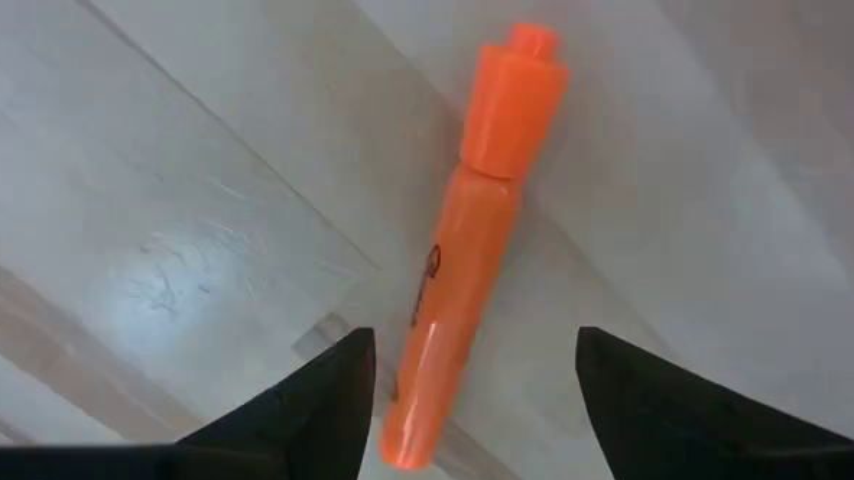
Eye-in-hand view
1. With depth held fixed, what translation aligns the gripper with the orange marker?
0.007 m right and 0.057 m up
